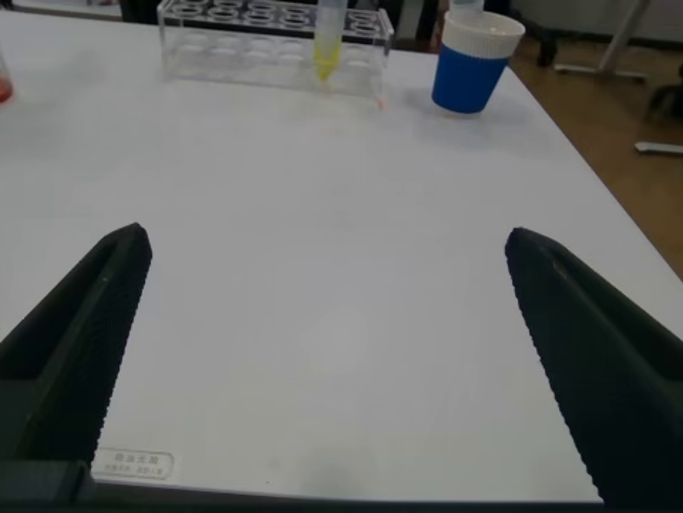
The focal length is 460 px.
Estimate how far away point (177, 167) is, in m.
0.386
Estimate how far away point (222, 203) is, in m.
0.355
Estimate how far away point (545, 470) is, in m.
0.223
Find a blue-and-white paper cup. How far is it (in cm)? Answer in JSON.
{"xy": [478, 44], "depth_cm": 43.6}
